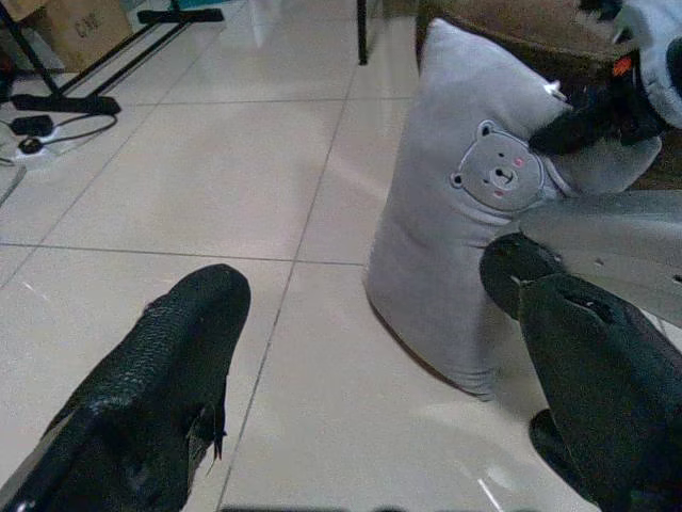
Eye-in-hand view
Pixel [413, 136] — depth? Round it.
Looks like 50 cm.

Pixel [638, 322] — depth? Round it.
Looks like 7 cm.

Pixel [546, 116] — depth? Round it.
Looks like 39 cm.

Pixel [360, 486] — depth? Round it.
Looks like 54 cm.

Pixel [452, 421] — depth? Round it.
Looks like 58 cm.

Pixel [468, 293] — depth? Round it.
Looks like 49 cm.

